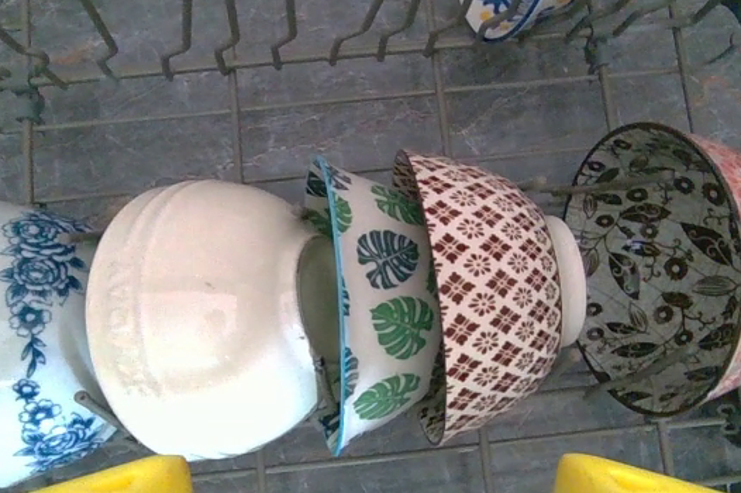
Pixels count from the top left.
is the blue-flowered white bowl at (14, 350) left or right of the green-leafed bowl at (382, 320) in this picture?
left
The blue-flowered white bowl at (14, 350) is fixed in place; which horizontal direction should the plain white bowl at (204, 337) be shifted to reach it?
left
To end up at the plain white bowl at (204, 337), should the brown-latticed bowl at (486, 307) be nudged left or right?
left
